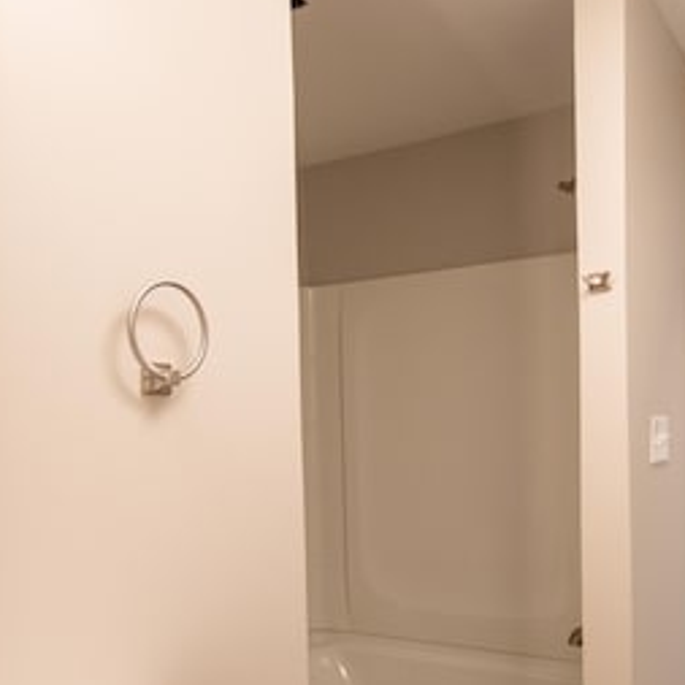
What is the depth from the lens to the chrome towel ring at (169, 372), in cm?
123.6
